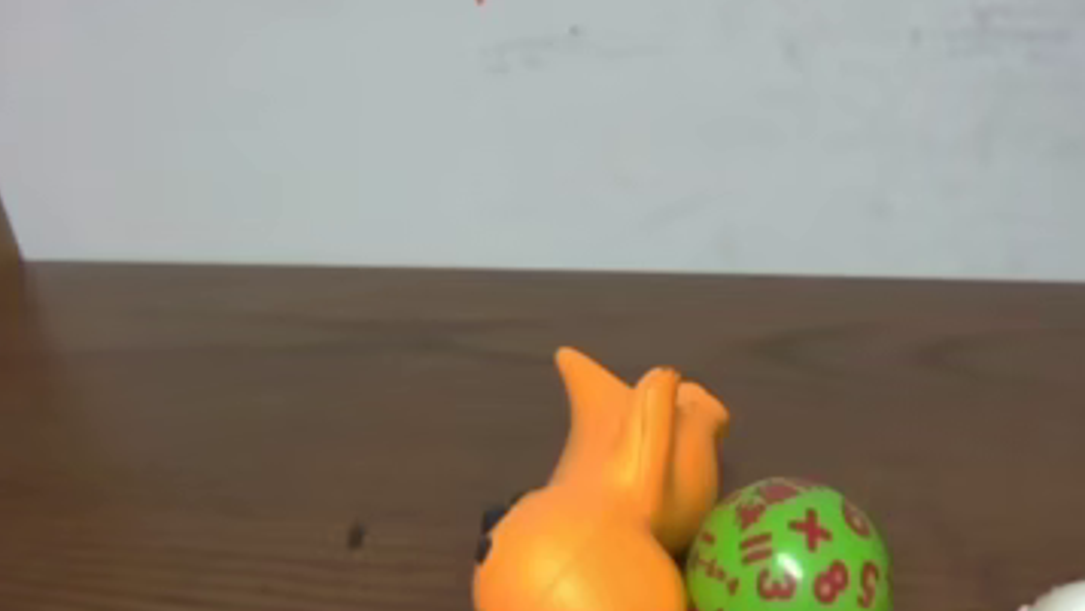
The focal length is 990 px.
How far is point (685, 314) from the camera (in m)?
0.58
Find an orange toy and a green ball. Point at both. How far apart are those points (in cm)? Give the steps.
Orange toy: pixel (578, 582), depth ≈ 29.5 cm
Green ball: pixel (788, 588), depth ≈ 29.4 cm
Difference across the image ≈ 6.2 cm
Depth difference = 29.5 - 29.4 = 0.1 cm
Distance = √(difference across the image² + depth difference²) = √(6.2² + 0.1²) = 6.2 cm
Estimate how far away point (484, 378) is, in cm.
52.7
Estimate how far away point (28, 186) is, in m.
0.69
